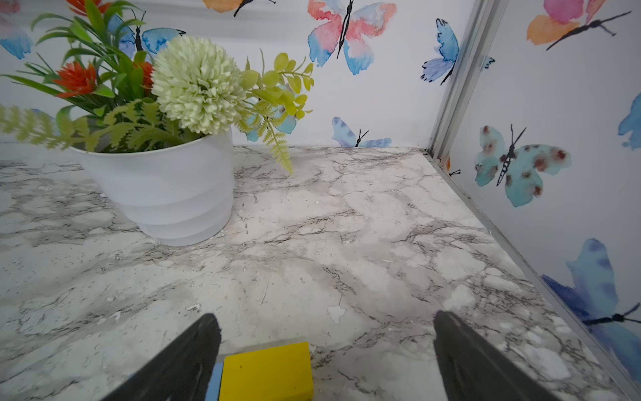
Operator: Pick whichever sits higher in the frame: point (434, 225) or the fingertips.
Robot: In the frame, point (434, 225) appears higher than the fingertips.
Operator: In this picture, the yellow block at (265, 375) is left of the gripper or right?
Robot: Going by the photo, left.
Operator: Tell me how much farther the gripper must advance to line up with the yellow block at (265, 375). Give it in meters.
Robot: 0.023m or so.
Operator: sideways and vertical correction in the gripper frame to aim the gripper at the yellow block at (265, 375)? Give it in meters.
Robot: Shift 0.039m left and 0.079m down.
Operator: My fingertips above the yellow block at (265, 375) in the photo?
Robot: Yes.
